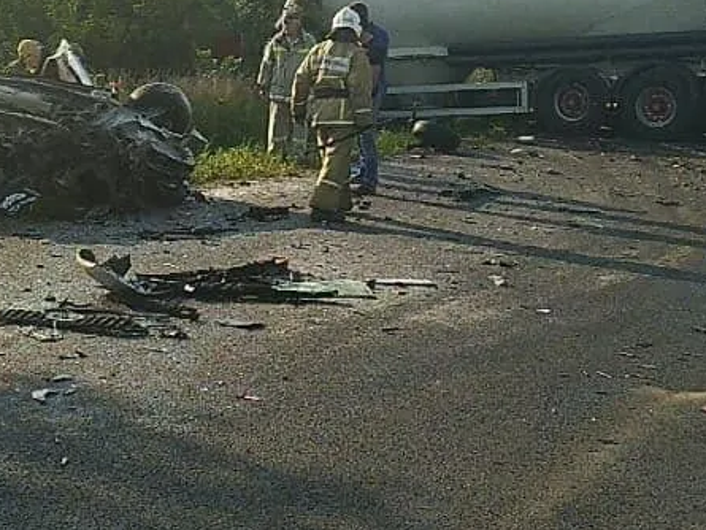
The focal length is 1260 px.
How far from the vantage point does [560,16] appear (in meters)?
20.8

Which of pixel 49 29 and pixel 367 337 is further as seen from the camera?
pixel 49 29

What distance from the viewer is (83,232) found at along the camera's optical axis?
1065 centimetres

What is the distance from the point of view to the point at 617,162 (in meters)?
17.9

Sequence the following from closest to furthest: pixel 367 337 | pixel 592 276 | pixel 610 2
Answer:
pixel 367 337 → pixel 592 276 → pixel 610 2

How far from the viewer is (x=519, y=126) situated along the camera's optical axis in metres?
22.6

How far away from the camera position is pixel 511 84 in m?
21.3

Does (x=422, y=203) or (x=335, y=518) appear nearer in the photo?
(x=335, y=518)

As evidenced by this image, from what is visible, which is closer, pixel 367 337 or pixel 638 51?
pixel 367 337

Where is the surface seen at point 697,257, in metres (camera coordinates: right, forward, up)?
(2.69, 10.33, 0.08)

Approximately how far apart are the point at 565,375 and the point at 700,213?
696cm

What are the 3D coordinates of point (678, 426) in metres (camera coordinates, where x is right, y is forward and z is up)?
(1.40, 5.79, -0.69)

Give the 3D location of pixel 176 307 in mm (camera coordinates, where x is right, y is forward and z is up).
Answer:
(-1078, 7633, -255)

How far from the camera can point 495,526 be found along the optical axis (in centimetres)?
446

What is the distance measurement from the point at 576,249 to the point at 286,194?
4125 millimetres

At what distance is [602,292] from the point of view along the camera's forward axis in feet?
28.8

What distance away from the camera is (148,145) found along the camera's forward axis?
37.6ft

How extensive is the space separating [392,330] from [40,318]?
6.64 feet

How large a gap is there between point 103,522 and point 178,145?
8.04 m

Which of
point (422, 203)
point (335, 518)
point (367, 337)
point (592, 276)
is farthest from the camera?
point (422, 203)

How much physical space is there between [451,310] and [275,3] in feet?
58.9

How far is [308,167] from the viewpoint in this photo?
53.4 ft

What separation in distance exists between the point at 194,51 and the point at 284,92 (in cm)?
791
